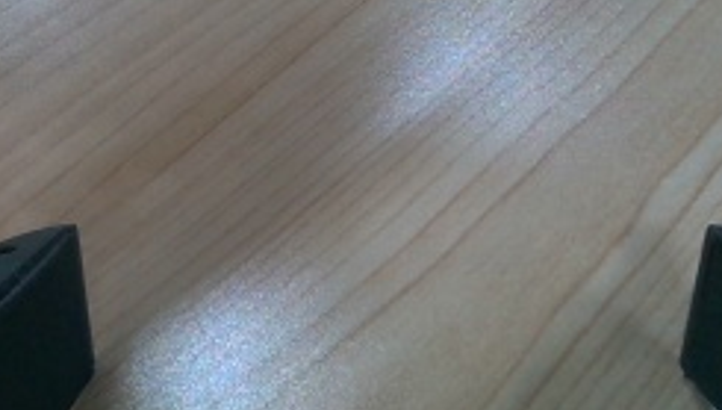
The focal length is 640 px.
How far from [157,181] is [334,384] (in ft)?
0.156

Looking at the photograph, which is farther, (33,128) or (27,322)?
(33,128)

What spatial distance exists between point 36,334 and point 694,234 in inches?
4.03

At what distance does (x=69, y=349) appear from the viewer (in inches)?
3.19

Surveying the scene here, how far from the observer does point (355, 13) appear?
13.2cm

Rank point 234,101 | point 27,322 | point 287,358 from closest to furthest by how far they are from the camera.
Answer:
point 27,322, point 287,358, point 234,101

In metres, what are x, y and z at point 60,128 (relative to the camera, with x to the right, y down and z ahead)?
(-0.056, -0.014, 0.117)

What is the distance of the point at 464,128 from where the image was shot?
12.0cm

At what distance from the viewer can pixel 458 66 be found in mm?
127

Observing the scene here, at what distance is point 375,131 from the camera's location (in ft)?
0.390

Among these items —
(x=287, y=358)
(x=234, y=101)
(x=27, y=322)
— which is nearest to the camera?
(x=27, y=322)

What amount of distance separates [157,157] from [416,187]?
4.7 centimetres

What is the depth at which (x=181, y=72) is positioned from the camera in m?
0.124

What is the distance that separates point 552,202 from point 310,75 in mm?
51

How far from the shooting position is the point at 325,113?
0.120m

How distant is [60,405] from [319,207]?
0.051 metres

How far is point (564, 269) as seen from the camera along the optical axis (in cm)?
10.7

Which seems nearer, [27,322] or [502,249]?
[27,322]

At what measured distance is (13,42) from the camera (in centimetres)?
12.6

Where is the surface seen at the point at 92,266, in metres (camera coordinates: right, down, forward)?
(-0.045, 0.010, 0.105)

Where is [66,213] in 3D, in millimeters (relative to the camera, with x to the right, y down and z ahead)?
(-51, 2, 109)

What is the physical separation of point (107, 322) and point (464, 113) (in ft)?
0.239

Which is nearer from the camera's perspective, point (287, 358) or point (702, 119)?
point (287, 358)
